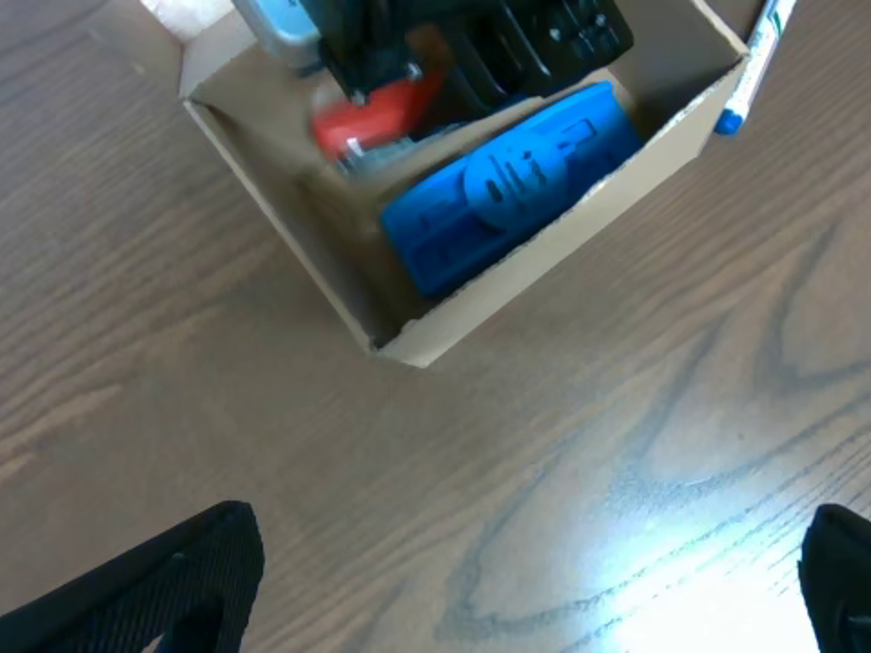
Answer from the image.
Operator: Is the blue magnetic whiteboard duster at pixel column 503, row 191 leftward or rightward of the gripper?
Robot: Left.
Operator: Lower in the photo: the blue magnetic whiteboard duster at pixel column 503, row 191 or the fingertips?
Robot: The fingertips.
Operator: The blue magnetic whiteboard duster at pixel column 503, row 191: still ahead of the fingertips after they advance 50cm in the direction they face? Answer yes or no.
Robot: No.
